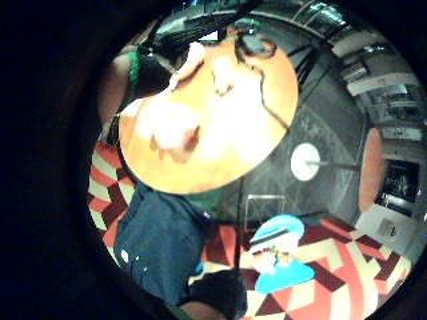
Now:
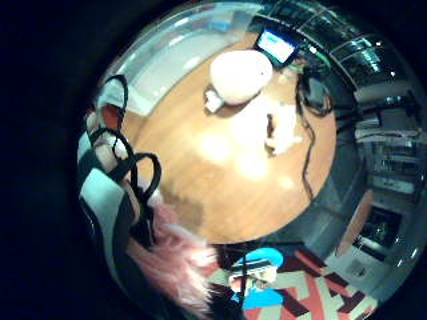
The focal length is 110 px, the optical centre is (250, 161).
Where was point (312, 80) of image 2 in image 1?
[245, 37]
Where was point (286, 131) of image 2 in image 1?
[222, 73]
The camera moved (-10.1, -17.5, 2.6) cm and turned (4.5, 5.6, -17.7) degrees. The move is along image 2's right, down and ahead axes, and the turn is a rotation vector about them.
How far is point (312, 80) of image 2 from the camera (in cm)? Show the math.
In image 1: (245, 37)
Lens distortion: too large to triangulate
Depth ≈ 25.7 cm
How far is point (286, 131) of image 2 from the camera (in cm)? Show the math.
In image 1: (222, 73)
Lens distortion: too large to triangulate
Depth ≈ 21.6 cm
